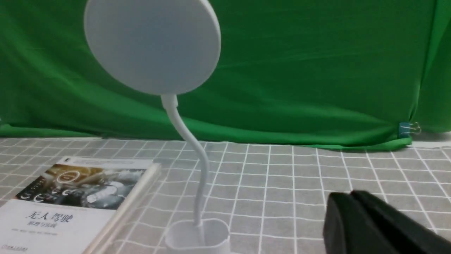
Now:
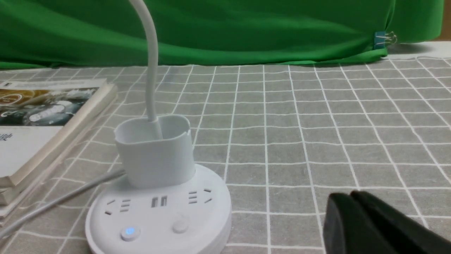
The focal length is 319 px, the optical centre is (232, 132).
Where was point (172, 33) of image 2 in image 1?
[210, 114]
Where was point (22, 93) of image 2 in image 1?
[80, 170]
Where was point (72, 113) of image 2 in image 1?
[123, 196]
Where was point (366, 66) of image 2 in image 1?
[391, 154]
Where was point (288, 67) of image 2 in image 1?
[316, 150]
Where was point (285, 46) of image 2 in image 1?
[314, 130]
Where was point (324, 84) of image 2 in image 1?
[351, 173]
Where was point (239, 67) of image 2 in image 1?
[269, 147]
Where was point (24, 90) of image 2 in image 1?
[81, 167]
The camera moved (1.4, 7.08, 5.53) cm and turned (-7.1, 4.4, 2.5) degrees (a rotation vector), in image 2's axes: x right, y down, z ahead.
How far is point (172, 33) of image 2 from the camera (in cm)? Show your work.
Match in image 1: (210, 114)
Lens distortion: small
Corrected for the turn = (210, 114) rotated by (7.1, -4.4, -2.5) degrees = (183, 75)
Shift in y = 75 - 33 = 42 px
Pixels from centre = 75 - 132 = -57 px
Depth = (focal length * move down - pixels from centre * move ahead) / shift = (319 * 7.08 - (-57) * 5.53) / 42 = (2258.52 - (-315.21)) / 42 = 2573.73 / 42 = 61.3 cm
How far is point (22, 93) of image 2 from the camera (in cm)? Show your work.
Match in image 1: (80, 170)
Lens distortion: small
Corrected for the turn = (80, 170) rotated by (7.1, -4.4, -2.5) degrees = (51, 138)
Shift in y = 138 - 93 = 45 px
Pixels from centre = 138 - 132 = 6 px
Depth = (focal length * move down - pixels from centre * move ahead) / shift = (319 * 7.08 - 6 * 5.53) / 45 = (2258.52 - 33.18) / 45 = 2225.34 / 45 = 49.5 cm
